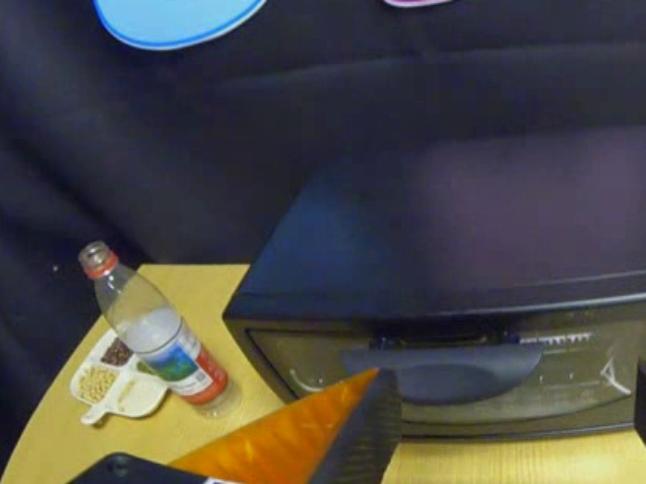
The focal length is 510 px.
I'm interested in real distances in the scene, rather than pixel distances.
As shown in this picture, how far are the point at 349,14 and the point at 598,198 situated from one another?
1.491ft

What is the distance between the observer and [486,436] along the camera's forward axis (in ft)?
1.173

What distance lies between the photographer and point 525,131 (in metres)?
0.651

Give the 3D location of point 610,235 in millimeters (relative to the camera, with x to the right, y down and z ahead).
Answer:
(173, -1, 274)

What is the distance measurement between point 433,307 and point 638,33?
1.823ft

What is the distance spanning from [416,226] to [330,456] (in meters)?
0.262

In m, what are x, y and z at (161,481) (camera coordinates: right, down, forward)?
(-0.039, 0.056, 0.091)

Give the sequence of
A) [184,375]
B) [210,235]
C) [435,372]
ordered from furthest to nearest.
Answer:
[210,235], [184,375], [435,372]

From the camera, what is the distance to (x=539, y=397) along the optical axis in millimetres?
303

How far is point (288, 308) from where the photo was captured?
0.316 meters

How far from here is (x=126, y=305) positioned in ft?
1.374

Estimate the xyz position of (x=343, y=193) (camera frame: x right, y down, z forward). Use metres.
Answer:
(0.017, -0.047, 0.436)

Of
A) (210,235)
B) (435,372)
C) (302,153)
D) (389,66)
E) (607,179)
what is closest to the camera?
(435,372)

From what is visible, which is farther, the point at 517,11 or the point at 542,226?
the point at 517,11

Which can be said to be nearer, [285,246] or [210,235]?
[285,246]

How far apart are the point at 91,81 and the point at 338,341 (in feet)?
2.254

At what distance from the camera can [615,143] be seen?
0.369 m

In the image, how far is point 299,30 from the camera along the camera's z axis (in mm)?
633

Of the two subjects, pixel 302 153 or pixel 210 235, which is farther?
pixel 210 235

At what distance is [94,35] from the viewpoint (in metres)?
0.697

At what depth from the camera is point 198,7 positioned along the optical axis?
640 mm

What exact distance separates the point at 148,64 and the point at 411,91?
0.406m

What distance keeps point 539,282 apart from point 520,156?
180mm
